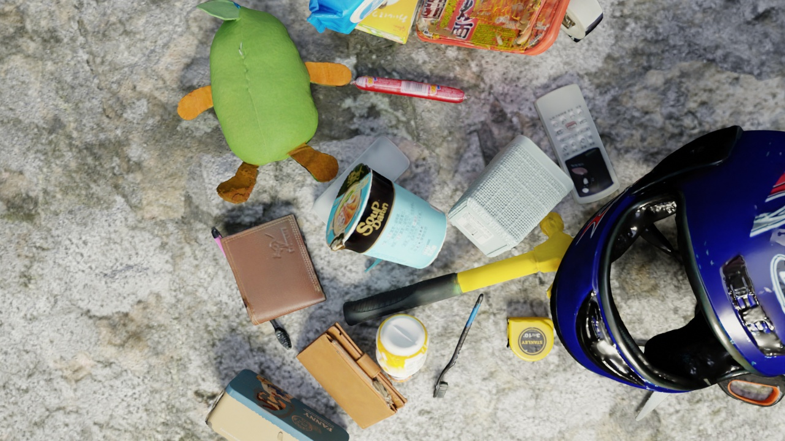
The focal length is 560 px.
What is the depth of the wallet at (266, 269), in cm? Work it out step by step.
Opposite edges: (256, 226), (288, 313)
Real size across the line of sight ≈ 12.0 cm
Size in the image = √((288 - 256)² + (313 - 226)²) = 93 px
Distance = focal length × real size / size in the image = 560 × 12.0 / 93 = 72.3 cm
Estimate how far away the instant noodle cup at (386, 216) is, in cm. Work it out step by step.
Opposite edges: (335, 196), (436, 257)
Real size across the line of sight ≈ 14.2 cm
Size in the image = √((436 - 335)² + (257 - 196)²) = 118 px
Distance = focal length × real size / size in the image = 560 × 14.2 / 118 = 67.4 cm
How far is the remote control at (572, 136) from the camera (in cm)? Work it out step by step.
Opposite edges: (553, 89), (600, 200)
Real size across the line of sight ≈ 15.1 cm
Size in the image = √((600 - 553)² + (200 - 89)²) = 121 px
Distance = focal length × real size / size in the image = 560 × 15.1 / 121 = 69.9 cm
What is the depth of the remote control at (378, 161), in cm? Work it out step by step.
Opposite edges: (322, 220), (399, 148)
Real size across the line of sight ≈ 13.6 cm
Size in the image = √((399 - 322)² + (220 - 148)²) = 105 px
Distance = focal length × real size / size in the image = 560 × 13.6 / 105 = 72.5 cm
